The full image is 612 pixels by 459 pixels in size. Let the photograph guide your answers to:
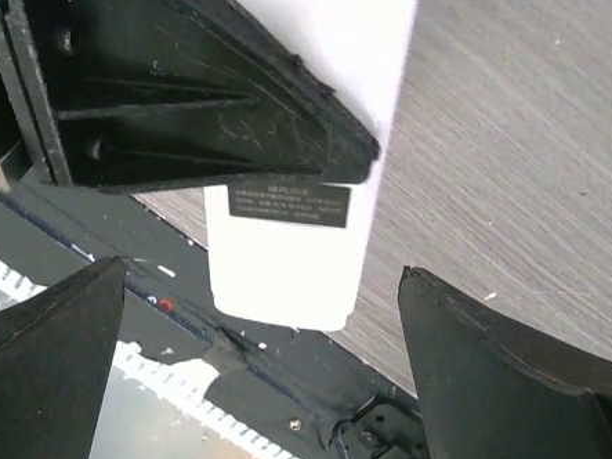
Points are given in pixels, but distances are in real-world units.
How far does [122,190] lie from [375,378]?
308 mm

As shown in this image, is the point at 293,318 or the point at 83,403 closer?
the point at 83,403

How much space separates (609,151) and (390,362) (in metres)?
0.198

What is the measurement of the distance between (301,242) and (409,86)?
0.174 m

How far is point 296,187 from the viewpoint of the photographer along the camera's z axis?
0.520 feet

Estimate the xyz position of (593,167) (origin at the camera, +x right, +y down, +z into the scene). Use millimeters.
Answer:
(170, -37, 329)

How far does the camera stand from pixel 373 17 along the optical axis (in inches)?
4.81

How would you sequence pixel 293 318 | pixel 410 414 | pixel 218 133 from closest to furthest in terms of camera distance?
1. pixel 218 133
2. pixel 293 318
3. pixel 410 414

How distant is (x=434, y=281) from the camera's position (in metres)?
0.129

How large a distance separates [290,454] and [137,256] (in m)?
0.203

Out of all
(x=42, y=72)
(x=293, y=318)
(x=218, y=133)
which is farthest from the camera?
(x=293, y=318)

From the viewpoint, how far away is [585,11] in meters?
0.292

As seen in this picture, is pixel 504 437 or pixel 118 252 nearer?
pixel 504 437

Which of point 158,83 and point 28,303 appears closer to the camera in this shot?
point 28,303

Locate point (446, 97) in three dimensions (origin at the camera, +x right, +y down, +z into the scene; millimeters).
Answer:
(81, -76, 314)

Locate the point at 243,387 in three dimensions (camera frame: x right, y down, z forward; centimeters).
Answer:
(-4.7, 11.9, 41.1)

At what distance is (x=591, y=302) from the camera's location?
1.208ft

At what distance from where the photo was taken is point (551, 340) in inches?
3.75

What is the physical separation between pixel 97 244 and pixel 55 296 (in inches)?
10.79

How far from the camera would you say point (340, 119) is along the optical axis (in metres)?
0.134

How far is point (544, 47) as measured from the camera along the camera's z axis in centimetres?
30.0

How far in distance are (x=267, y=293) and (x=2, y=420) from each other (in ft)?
0.381

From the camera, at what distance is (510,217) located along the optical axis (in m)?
0.345
